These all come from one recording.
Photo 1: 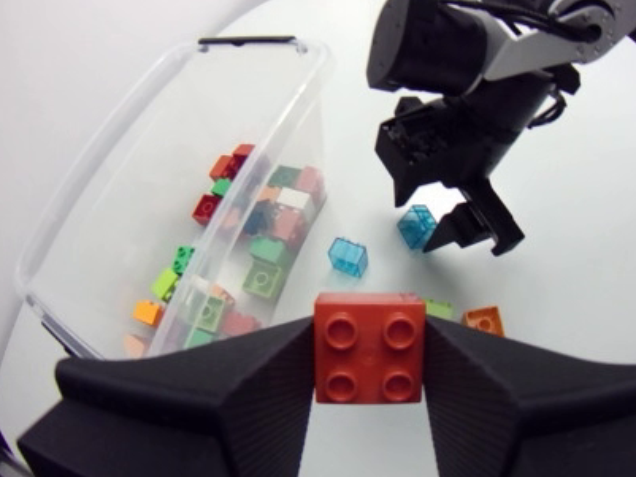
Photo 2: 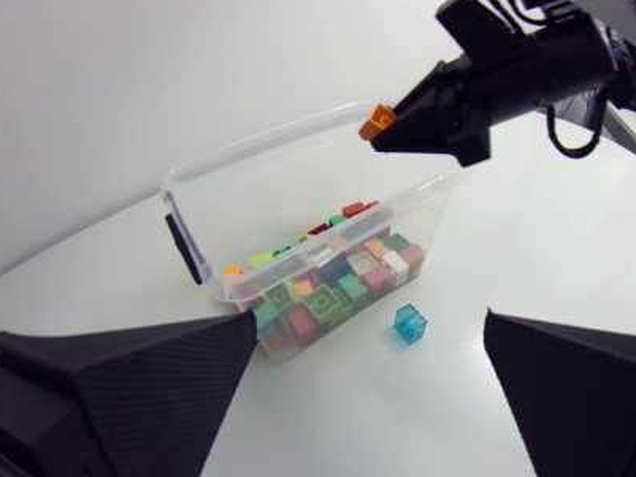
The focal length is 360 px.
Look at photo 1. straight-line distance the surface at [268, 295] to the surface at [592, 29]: 33 cm
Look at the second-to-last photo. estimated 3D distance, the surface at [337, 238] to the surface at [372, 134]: 17 cm
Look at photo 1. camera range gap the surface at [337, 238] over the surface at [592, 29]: 20 cm
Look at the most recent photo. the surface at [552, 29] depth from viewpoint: 18 cm
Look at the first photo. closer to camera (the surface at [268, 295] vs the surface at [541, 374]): The surface at [541, 374]
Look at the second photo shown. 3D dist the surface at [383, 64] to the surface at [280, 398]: 71 cm
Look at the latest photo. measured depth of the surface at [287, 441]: 32 cm
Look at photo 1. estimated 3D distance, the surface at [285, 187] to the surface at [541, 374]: 26 cm
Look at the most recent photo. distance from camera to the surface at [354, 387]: 36 cm
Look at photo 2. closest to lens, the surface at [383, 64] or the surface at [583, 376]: The surface at [583, 376]
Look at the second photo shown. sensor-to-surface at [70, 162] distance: 51 cm
